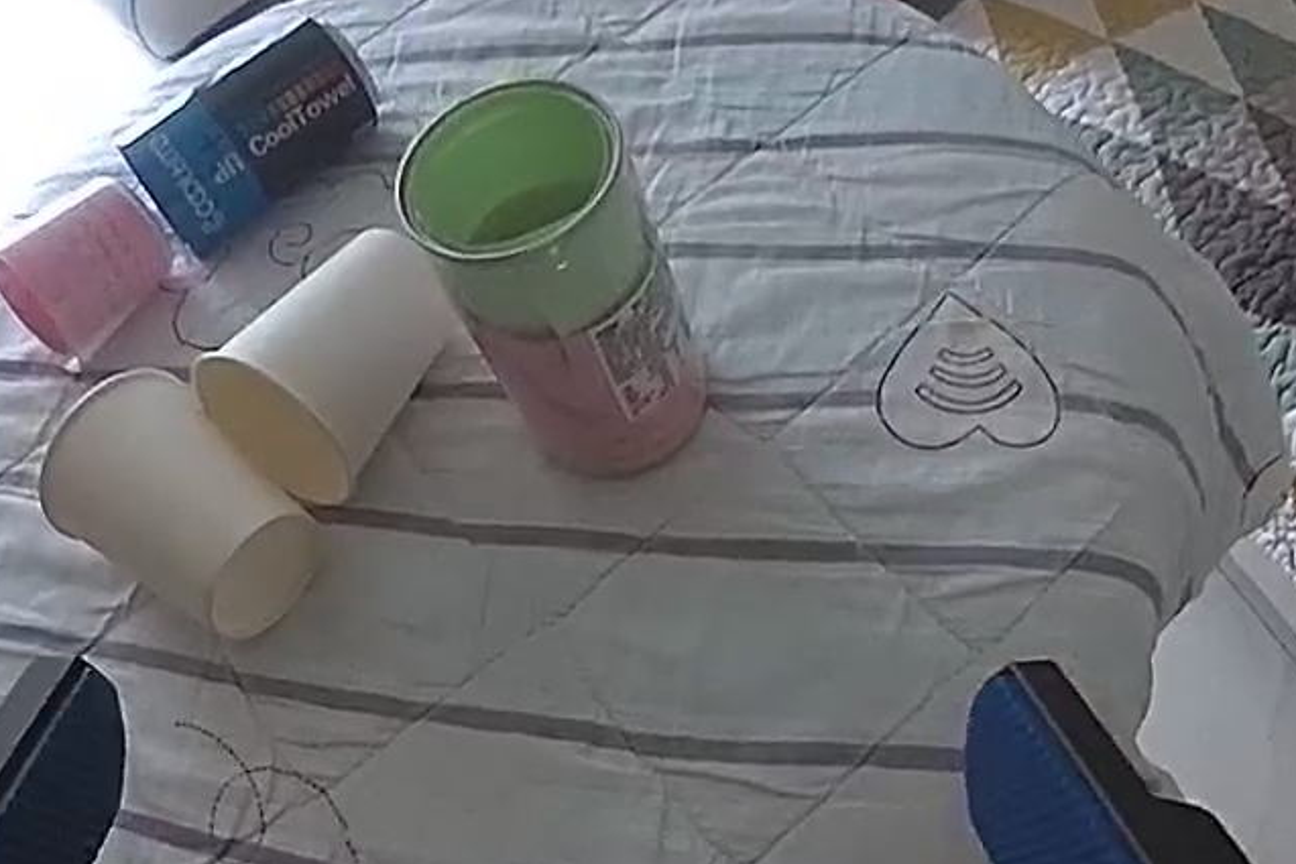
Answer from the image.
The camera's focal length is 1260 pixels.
Q: Would cropping away the left half of this picture keep the pink cup seen at (90, 263) in view?
A: yes
B: no
A: B
Q: To place a cup beside the blue-black can seen at (293, 106) on the side away from the pink cup seen at (90, 263), should it go right or left of the blue-black can seen at (293, 106) in the image?
A: left
B: right
A: B
